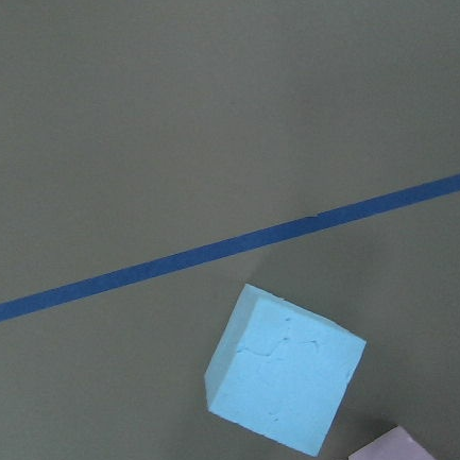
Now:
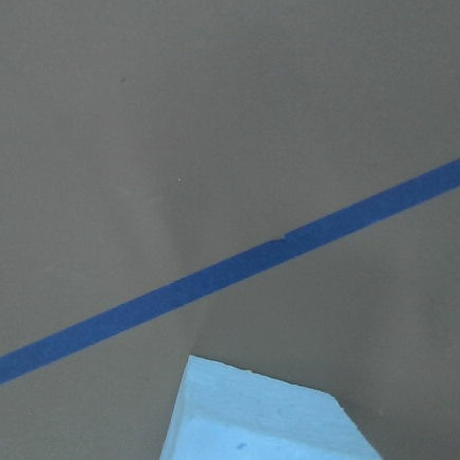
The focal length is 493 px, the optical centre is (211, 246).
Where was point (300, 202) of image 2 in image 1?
[329, 195]
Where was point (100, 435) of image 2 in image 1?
[181, 327]
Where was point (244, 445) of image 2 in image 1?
[290, 319]
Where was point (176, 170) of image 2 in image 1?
[254, 164]
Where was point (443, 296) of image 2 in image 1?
[411, 267]
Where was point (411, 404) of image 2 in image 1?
[382, 334]
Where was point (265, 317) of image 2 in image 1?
[297, 265]
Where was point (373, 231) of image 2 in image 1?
[372, 219]
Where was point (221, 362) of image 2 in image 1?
[265, 290]
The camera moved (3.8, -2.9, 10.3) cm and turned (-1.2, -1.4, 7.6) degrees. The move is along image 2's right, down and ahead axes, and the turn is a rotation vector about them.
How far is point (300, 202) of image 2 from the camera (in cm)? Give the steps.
Match in image 1: (329, 195)
Lens distortion: small
Corrected for the turn = (329, 195) rotated by (1.2, 1.4, -7.6) degrees = (334, 168)
Disparity in x = 334 - 300 = 34 px
Pixels from centre = 334 - 211 = 123 px
Depth = (focal length * move right - pixels from centre * move ahead) / disparity = (493 * 3.8 - 123 * 10.3) / 34 = (1873.4 - 1266.9) / 34 = 606.5 / 34 = 17.8 cm
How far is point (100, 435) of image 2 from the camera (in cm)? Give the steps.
Match in image 1: (181, 327)
Lens distortion: small
Corrected for the turn = (181, 327) rotated by (1.2, 1.4, -7.6) degrees = (203, 319)
Disparity in y = 319 - 435 = -116 px
Pixels from centre = 319 - 246 = 73 px
Depth = (focal length * move down - pixels from centre * move ahead) / disparity = (493 * (-2.9) - 73 * 10.3) / (-116) = (-1429.7 - 751.9) / (-116) = -2181.6 / (-116) = 18.8 cm
